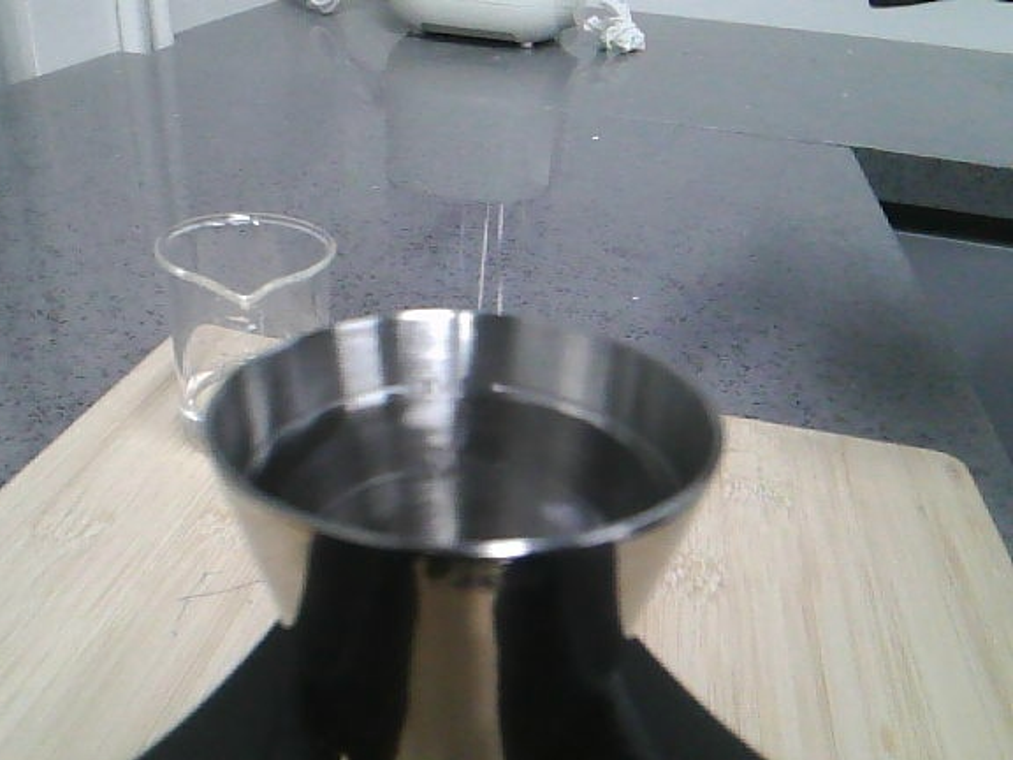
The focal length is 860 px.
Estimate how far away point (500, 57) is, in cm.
89.1
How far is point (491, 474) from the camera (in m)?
0.102
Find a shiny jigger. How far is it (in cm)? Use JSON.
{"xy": [463, 488], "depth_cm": 10.2}
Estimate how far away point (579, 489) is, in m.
0.098
